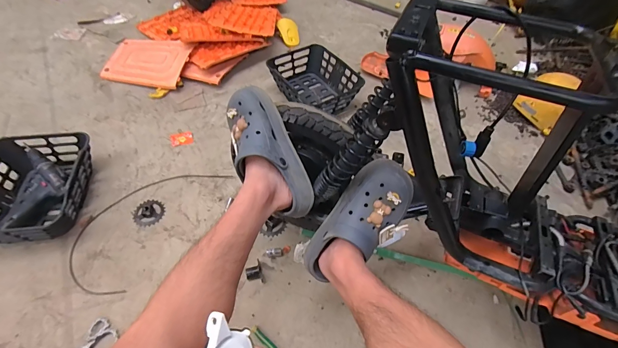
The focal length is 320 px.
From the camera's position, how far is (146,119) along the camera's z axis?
1.16 metres

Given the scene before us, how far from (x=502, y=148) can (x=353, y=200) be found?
864mm

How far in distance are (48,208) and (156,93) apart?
1.787 ft

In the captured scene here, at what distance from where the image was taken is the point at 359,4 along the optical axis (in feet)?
5.96

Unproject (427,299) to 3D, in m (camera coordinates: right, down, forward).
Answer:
(0.306, 0.322, 0.820)

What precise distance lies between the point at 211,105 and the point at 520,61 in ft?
4.63

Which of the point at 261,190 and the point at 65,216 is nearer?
the point at 261,190

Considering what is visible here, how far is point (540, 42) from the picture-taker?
5.205ft

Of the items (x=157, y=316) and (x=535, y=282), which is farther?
(x=535, y=282)

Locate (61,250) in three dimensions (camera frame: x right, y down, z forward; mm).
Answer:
(-657, 204, 847)

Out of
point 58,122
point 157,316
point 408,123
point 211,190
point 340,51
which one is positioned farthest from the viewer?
point 340,51

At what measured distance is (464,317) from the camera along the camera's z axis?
79.8cm

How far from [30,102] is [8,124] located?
4.88 inches

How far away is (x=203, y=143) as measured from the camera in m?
1.10

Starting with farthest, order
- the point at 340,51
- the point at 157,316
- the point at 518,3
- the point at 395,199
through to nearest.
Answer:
the point at 518,3 > the point at 340,51 > the point at 395,199 > the point at 157,316

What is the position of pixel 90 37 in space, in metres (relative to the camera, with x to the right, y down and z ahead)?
(-0.984, -0.614, 1.435)

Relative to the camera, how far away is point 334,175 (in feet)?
1.90

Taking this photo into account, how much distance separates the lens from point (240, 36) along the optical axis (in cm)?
136.5

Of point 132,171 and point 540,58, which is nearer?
point 132,171

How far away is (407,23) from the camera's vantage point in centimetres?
39.8

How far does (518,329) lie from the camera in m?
0.78

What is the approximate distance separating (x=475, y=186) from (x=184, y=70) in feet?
3.71

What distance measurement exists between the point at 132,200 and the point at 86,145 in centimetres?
20.5
